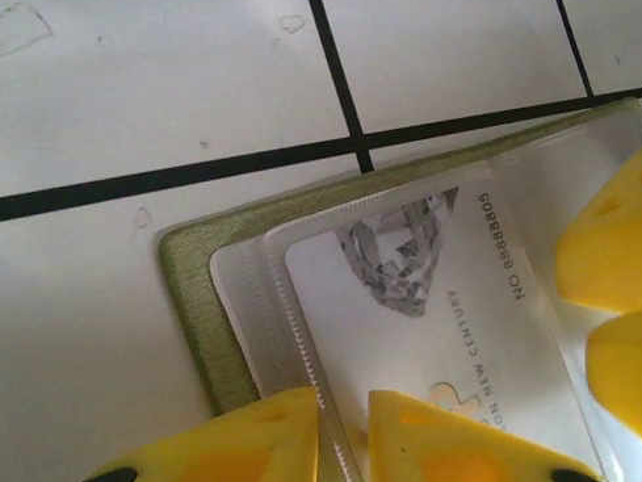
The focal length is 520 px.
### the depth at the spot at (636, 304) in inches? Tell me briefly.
Estimated at 4.3 inches.

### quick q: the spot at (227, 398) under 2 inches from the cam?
No.

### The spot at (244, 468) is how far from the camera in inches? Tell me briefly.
It's roughly 2.9 inches from the lens.

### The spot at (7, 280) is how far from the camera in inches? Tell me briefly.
Maybe 3.2 inches.

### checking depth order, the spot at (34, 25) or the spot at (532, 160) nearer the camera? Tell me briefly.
It's the spot at (34, 25).

